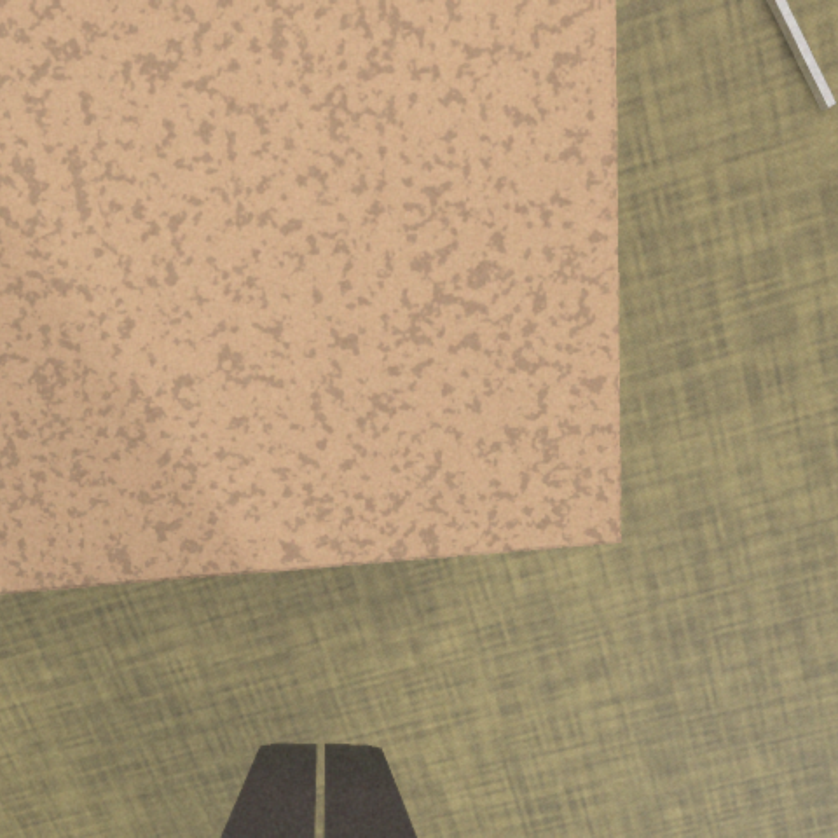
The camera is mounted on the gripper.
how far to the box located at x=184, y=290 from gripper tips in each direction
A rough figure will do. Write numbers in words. left: one centimetre, up: six centimetres, back: zero centimetres
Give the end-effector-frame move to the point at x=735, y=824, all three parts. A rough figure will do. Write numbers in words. right: ten centimetres, down: nine centimetres, forward: nine centimetres
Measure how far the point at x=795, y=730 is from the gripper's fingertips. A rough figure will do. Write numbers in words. sixteen centimetres
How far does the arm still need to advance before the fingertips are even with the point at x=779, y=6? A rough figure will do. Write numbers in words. nine centimetres
